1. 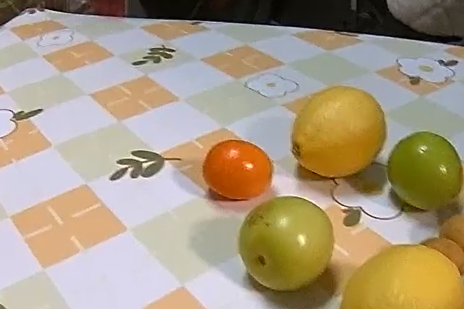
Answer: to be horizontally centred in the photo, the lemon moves left.
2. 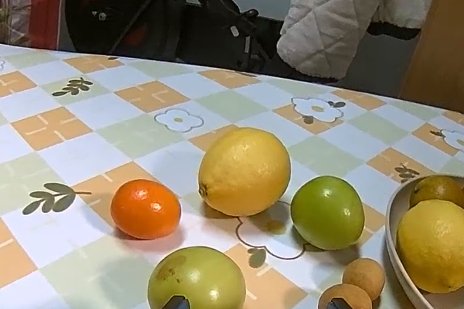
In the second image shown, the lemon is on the right.
